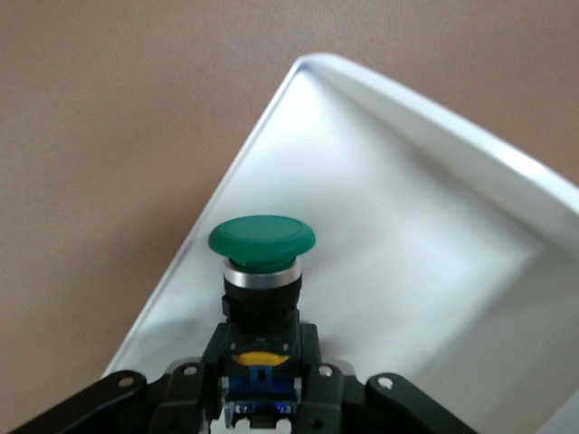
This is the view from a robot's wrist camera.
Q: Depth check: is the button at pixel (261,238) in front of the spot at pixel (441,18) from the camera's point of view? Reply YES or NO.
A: YES
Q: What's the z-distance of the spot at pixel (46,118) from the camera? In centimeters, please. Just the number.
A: 21.4
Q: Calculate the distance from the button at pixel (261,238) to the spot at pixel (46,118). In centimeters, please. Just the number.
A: 18.5
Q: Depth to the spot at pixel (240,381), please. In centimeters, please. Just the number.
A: 11.9
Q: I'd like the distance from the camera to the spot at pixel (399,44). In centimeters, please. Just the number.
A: 21.1
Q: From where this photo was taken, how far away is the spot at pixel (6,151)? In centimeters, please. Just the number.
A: 21.8
